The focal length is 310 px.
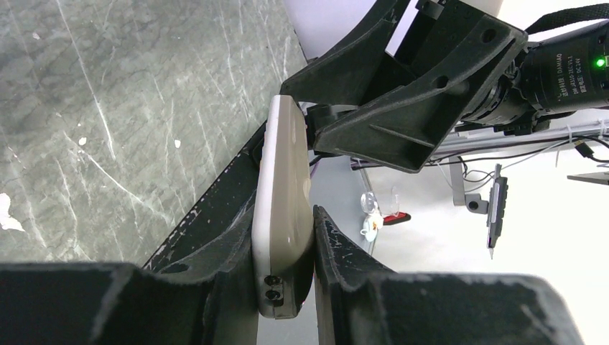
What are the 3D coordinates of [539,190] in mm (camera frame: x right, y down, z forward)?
(659, 44, 856)

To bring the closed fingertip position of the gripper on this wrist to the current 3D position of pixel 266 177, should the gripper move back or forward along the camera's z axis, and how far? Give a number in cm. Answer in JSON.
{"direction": "back", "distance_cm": 2.7}

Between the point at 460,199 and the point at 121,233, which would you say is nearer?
the point at 121,233

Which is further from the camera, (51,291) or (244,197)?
(244,197)

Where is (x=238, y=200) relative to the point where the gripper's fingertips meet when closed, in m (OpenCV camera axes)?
(-0.091, 0.022, 0.315)

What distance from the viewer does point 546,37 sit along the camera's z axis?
0.24 meters

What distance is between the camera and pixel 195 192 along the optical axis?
1.305ft

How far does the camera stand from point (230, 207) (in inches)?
17.62

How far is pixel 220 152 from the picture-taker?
1.456 ft

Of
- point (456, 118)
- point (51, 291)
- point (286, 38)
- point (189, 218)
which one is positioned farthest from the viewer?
point (286, 38)

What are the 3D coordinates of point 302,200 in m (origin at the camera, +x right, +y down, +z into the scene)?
(0.000, 0.010, 0.125)

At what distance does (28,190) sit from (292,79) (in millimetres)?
234

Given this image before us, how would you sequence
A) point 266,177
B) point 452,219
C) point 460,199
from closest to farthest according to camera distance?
point 266,177
point 460,199
point 452,219

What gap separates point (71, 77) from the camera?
0.29 metres

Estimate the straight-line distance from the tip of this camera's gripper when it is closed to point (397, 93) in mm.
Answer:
95

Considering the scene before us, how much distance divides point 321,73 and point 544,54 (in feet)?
0.52

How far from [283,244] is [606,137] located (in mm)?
797

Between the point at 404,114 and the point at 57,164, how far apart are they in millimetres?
292

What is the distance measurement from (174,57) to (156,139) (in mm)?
114

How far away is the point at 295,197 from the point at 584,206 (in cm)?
107.2

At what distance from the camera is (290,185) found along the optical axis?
0.393ft

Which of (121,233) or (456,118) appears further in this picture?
(121,233)

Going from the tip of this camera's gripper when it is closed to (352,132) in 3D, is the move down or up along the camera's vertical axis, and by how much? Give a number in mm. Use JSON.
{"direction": "up", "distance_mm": 43}

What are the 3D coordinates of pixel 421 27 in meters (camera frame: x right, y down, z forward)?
(0.086, -0.107, 0.224)

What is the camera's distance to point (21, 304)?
3.2cm

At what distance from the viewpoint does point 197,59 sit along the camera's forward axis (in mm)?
425

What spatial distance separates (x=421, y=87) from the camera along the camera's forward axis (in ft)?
0.59
